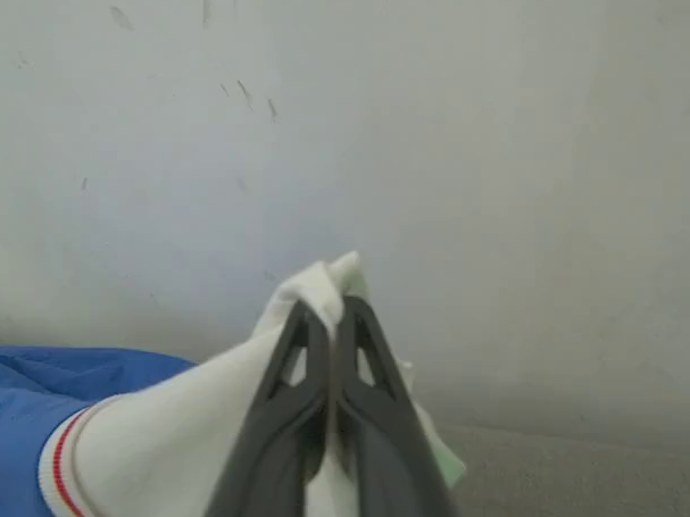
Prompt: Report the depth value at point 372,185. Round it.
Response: 40 cm

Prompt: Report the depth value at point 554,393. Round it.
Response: 48 cm

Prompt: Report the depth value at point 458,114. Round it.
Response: 35 cm

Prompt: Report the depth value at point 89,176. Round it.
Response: 46 cm

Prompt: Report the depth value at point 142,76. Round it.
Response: 39 cm

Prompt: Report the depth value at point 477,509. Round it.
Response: 33 cm

